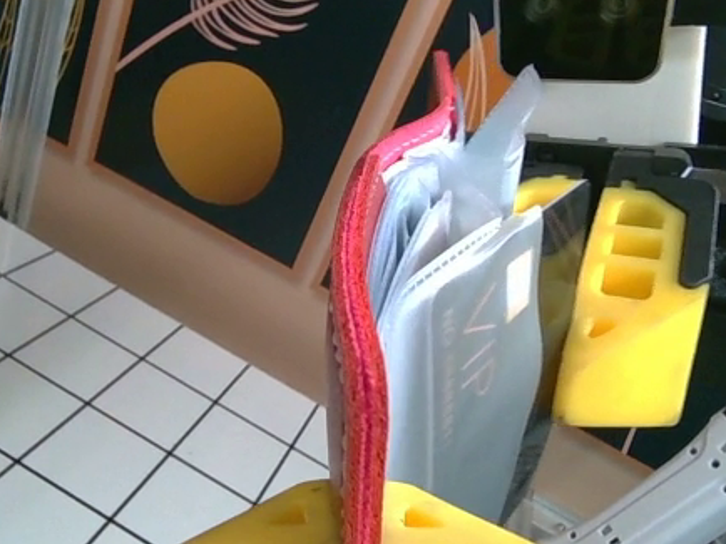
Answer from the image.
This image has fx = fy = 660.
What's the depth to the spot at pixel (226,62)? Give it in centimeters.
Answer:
77.8 centimeters
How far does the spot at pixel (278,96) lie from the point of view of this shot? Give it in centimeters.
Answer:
77.6 centimeters
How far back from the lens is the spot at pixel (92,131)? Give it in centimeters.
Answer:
85.9 centimeters
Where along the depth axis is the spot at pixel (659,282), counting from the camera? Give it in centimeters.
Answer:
14.5 centimeters
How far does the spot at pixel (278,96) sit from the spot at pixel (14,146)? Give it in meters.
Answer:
0.382 meters
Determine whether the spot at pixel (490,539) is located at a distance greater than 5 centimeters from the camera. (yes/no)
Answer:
yes
